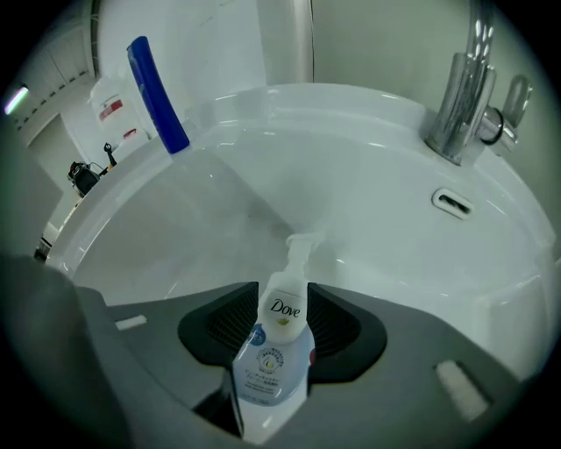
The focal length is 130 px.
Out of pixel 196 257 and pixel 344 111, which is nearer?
pixel 344 111

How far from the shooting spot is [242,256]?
166 mm

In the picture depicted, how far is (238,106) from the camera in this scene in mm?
182

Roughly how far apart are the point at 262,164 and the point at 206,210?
0.106 meters

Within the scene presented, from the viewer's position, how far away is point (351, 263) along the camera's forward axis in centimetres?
14.2

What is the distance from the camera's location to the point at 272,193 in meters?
0.162

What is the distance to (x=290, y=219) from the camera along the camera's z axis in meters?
0.165

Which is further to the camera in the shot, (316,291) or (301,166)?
(301,166)

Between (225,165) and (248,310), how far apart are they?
169mm

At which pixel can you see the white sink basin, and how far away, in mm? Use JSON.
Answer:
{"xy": [378, 210], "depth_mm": 111}

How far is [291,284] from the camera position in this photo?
11.5cm

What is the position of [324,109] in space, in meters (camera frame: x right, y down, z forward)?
(0.056, -0.145, 0.139)

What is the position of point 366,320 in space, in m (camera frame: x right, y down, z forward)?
(0.037, 0.044, 0.044)

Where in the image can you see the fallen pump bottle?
[267,369]

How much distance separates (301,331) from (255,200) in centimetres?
15.5

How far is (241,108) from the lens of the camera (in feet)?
0.596

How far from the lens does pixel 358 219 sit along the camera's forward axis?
0.123 metres

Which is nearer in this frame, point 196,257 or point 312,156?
point 312,156

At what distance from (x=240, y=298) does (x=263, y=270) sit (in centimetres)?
8.0
